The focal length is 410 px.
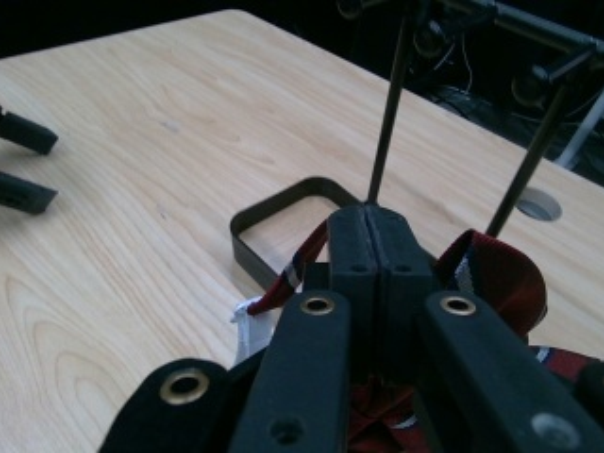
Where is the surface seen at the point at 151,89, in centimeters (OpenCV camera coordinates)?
(-16.9, -15.5, 47.5)

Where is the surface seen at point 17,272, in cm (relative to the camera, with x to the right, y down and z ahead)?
(-19.4, 3.2, 29.3)

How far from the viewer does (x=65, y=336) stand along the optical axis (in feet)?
0.857

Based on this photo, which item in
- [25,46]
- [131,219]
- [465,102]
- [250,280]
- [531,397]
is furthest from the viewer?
[465,102]

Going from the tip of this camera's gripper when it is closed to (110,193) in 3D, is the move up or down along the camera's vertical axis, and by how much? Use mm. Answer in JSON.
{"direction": "up", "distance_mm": 34}

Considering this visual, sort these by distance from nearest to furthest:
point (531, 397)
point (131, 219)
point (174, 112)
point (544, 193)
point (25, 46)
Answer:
point (531, 397)
point (131, 219)
point (544, 193)
point (174, 112)
point (25, 46)

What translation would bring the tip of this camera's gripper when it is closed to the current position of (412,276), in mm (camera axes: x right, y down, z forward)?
(5, 3, -34)

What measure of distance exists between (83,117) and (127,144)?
0.066 meters

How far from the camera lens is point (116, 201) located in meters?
0.347

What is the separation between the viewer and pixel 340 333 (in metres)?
0.064

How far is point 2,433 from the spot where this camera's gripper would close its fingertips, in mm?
227

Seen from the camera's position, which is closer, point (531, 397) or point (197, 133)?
point (531, 397)

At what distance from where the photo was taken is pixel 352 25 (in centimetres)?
160.0

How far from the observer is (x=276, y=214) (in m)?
0.332

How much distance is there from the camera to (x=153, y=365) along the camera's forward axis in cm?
25.1

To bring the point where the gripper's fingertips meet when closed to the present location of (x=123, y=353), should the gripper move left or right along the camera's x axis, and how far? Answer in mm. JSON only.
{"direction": "left", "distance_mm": 124}

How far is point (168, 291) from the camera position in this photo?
0.288 metres

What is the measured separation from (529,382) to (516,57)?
1677 millimetres

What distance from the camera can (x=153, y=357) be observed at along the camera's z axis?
0.833 feet

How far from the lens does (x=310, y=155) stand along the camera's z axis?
0.407 m

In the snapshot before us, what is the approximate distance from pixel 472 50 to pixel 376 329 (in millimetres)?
1950

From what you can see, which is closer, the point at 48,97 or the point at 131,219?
the point at 131,219

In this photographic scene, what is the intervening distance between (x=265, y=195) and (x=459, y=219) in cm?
17.4

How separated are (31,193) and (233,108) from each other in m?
0.219

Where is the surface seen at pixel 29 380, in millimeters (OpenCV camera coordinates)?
(-154, 87, 242)

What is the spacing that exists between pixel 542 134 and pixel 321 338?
17.5 cm

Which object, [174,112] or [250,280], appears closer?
[250,280]
